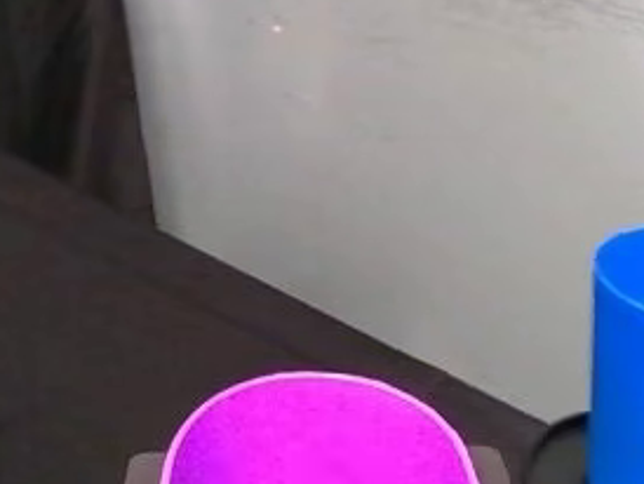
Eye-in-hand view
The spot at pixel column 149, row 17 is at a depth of 106.1 centimetres.
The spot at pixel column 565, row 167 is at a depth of 78.3 centimetres.
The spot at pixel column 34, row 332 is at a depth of 55.4 centimetres.
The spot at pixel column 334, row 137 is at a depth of 93.9 centimetres.
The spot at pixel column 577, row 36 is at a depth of 73.4 centimetres.
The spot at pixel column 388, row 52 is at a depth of 85.7 centimetres.
